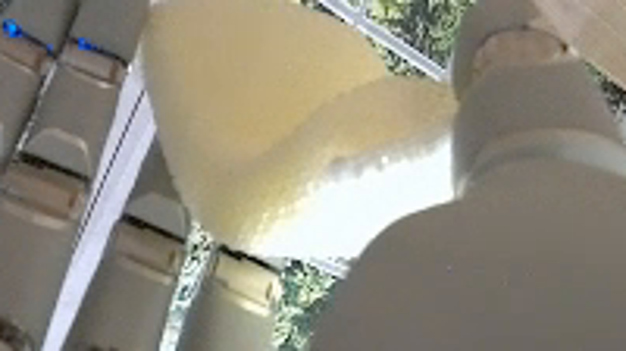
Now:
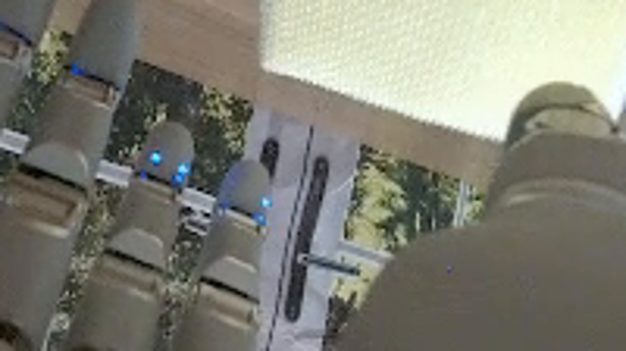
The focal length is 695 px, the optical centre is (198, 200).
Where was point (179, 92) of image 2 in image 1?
out of view
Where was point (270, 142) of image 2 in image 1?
out of view
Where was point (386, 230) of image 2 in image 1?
out of view
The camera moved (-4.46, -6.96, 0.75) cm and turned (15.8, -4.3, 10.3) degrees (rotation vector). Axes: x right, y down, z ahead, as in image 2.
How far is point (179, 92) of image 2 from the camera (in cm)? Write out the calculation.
Same point in image 1: out of view, so can't triangulate
Depth by eye ≈ 52.1 cm
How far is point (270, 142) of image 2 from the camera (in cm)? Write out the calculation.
Same point in image 1: out of view, so can't triangulate
Depth by eye ≈ 54.3 cm
